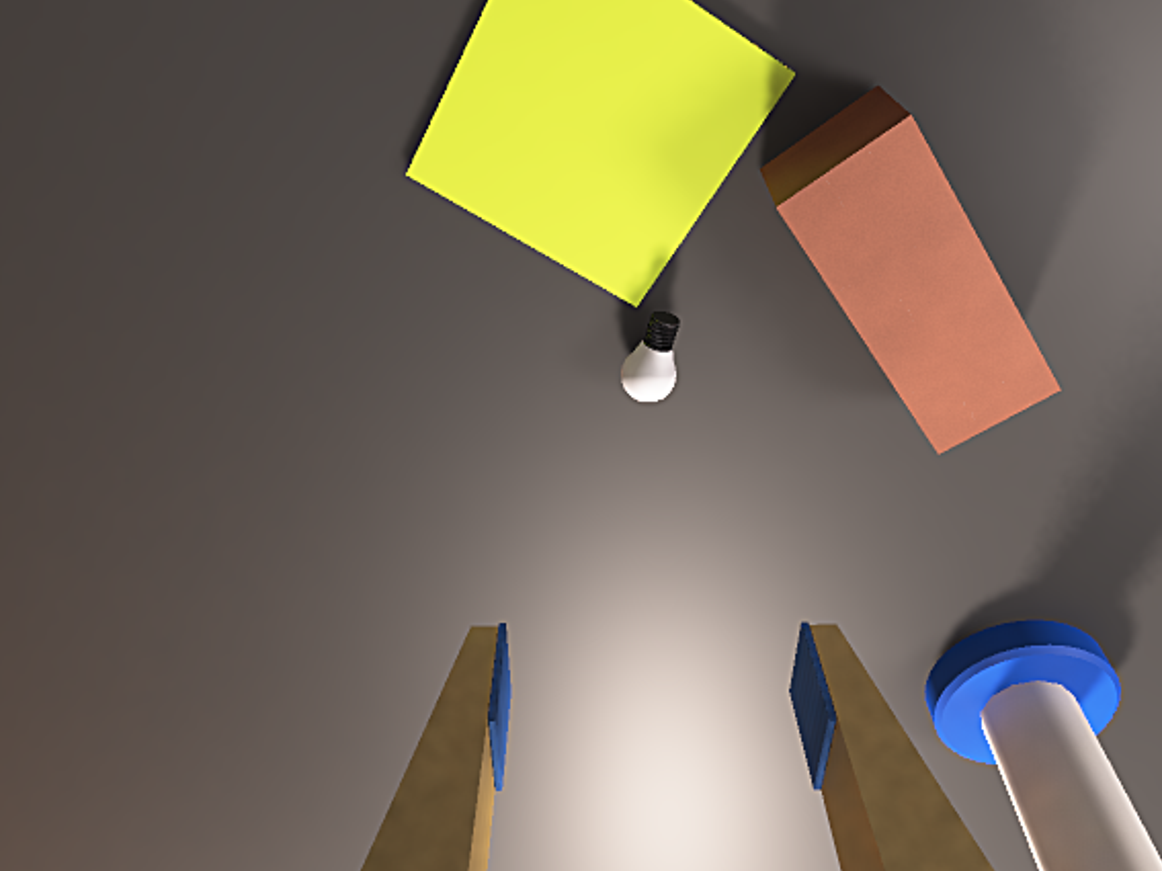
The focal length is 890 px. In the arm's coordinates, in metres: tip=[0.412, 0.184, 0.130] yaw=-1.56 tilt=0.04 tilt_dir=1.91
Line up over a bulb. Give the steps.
Bulb: pixel (652, 361)
Spot straight below the gripper: (635, 213)
Error right in the picture ≈ 0.007 m
Error up in the picture ≈ -0.054 m
Picture right, in the arm's axes = (cos(yaw), sin(yaw)) = (cos(-1.56), sin(-1.56)) = (0.011, -1.000)
Picture up, in the arm's axes = (-sin(yaw), cos(yaw)) = (1.000, 0.011)
Move = error right · picture right + error up · picture up = 0.007 · (0.011, -1.000) + (-0.054) · (1.000, 0.011) = (-0.054, -0.008) m
Goal = tip + move = (0.412, 0.184) + (-0.054, -0.008) = (0.358, 0.176) m
Length of the move = √((-0.054)² + (-0.008)²) = 0.055 m
Lined up before the move (within 0.02 m)? 0.055 ≥ 0.02, so no
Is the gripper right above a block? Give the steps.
Block: pixel (908, 269)
Spot straight below the gripper: (635, 213)
Error right in the picture ≈ 0.091 m
Error up in the picture ≈ -0.006 m
Picture right, in the arm's axes = (cos(yaw), sin(yaw)) = (cos(-1.56), sin(-1.56)) = (0.011, -1.000)
Picture up, in the arm's axes = (-sin(yaw), cos(yaw)) = (1.000, 0.011)
Move = error right · picture right + error up · picture up = 0.091 · (0.011, -1.000) + (-0.006) · (1.000, 0.011) = (-0.005, -0.091) m
Goal = tip + move = (0.412, 0.184) + (-0.005, -0.091) = (0.407, 0.093) m
Length of the move = √((-0.005)² + (-0.091)²) = 0.091 m
Lined up (within 0.02 m)? 0.091 ≥ 0.02, so no
